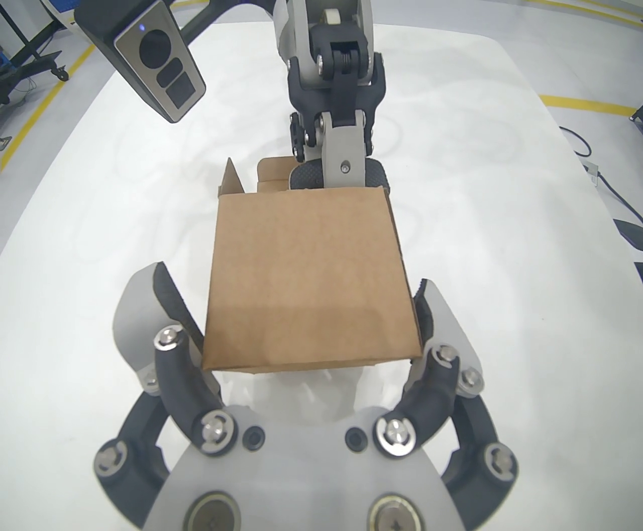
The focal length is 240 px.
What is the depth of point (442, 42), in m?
0.346
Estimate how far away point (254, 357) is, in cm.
8.6
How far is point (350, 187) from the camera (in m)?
0.119
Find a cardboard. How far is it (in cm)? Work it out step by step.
Location: (309, 286)
Edges: (212, 268), (401, 257)
Apparent span = √((401 − 212)² + (268 − 257)²) = 189 px
Real span ≈ 8.0 cm
Depth = focal length × real span / apparent span = 240 × 8.0 / 189 = 10.2 cm
